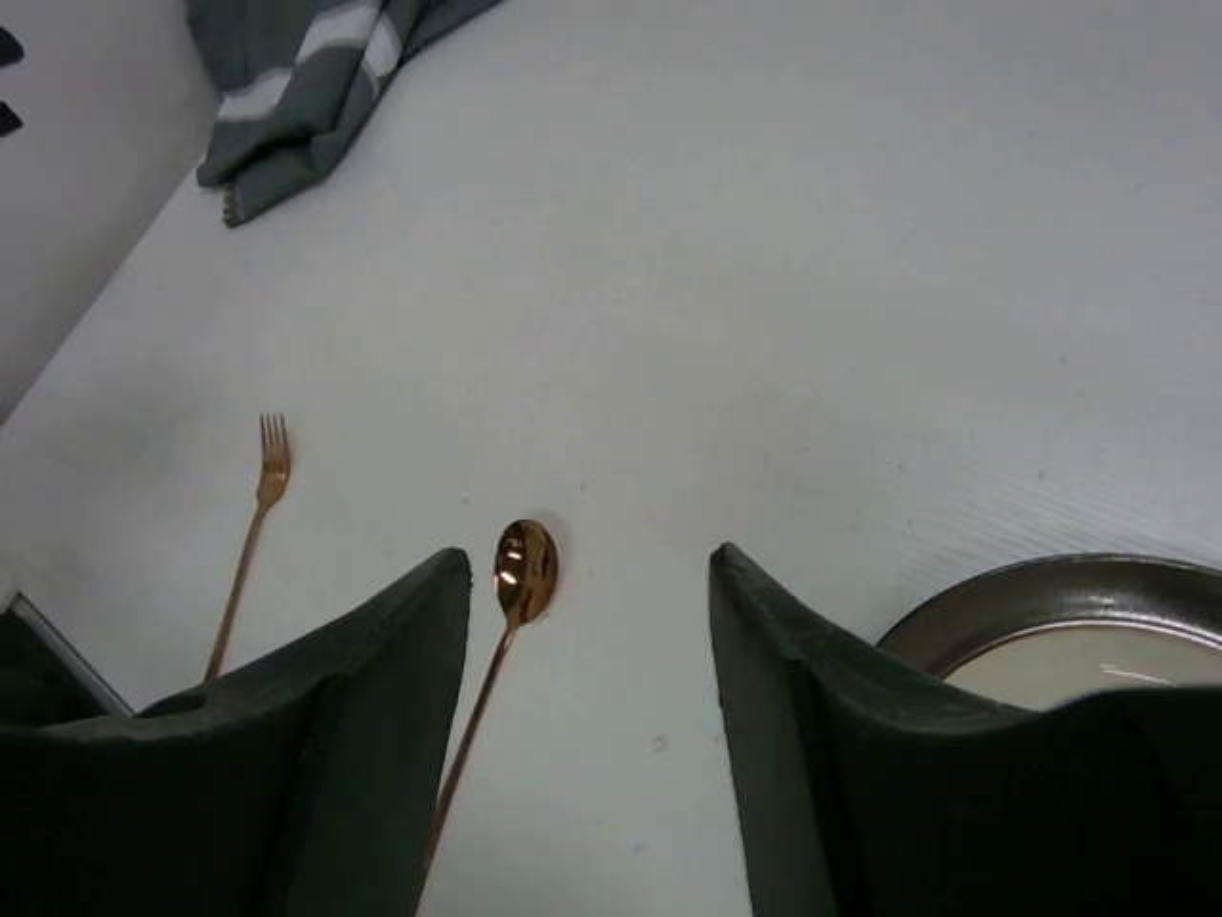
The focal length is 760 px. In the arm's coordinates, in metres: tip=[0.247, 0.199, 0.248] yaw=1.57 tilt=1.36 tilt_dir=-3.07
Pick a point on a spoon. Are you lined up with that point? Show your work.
Spoon: at (526, 572)
Going straight down, the gripper lands at: (777, 718)
Error right in the image ≈ -0.114 m
Error up in the image ≈ 0.075 m
Image right, in the arm's axes = (cos(yaw), sin(yaw)) = (cos(1.57), sin(1.57)) = (0.001, 1.000)
Image up, in the arm's axes = (-sin(yaw), cos(yaw)) = (-1.000, 0.001)
Move = error right × image right + error up × image up = -0.114 × (0.001, 1.000) + 0.075 × (-1.000, 0.001) = (-0.075, -0.114) m
Goal = tip + move = (0.247, 0.199) + (-0.075, -0.114) = (0.172, 0.085) m
Distance to move = √((-0.075)² + (-0.114)²) = 0.136 m
Lined up (within 0.02 m)? 0.136 ≥ 0.02, so no
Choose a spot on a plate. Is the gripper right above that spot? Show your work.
Plate: at (1070, 623)
Going straight down, the gripper lands at: (777, 718)
Error right in the image ≈ 0.121 m
Error up in the image ≈ 0.026 m
Image right, in the arm's axes = (cos(yaw), sin(yaw)) = (cos(1.57), sin(1.57)) = (0.001, 1.000)
Image up, in the arm's axes = (-sin(yaw), cos(yaw)) = (-1.000, 0.001)
Move = error right × image right + error up × image up = 0.121 × (0.001, 1.000) + 0.026 × (-1.000, 0.001) = (-0.026, 0.121) m
Goal = tip + move = (0.247, 0.199) + (-0.026, 0.121) = (0.221, 0.320) m
Distance to move = √((-0.026)² + 0.121²) = 0.124 m
Lined up (within 0.02 m)? 0.124 ≥ 0.02, so no
